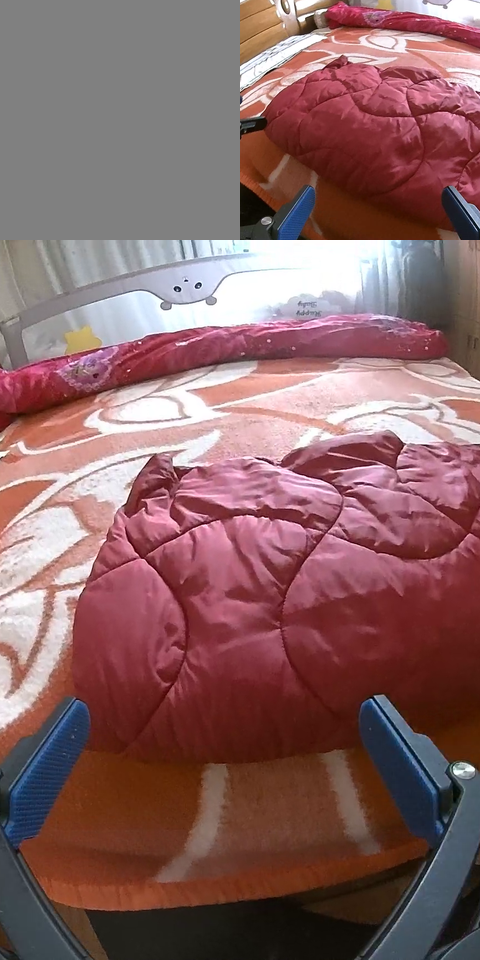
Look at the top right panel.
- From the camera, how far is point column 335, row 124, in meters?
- approximately 0.246 meters
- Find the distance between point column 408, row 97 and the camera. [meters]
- approximately 0.268 meters
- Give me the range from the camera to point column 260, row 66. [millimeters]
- approximately 747 millimeters
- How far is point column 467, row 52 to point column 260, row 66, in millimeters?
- approximately 1131 millimeters
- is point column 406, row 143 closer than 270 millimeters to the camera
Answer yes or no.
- yes
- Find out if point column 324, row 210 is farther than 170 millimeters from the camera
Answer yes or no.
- yes
